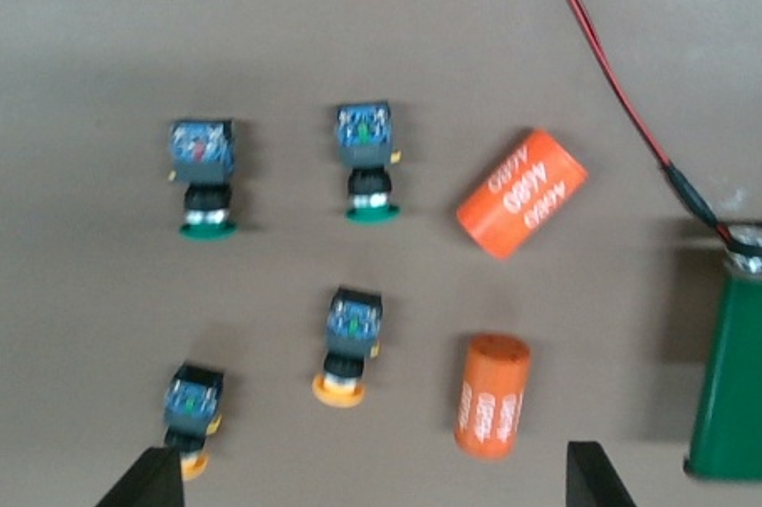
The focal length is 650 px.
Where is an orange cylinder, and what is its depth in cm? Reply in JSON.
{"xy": [539, 175], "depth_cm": 41.0}
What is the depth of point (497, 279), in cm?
47.6
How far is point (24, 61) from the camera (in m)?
0.42
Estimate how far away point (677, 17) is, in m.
0.42
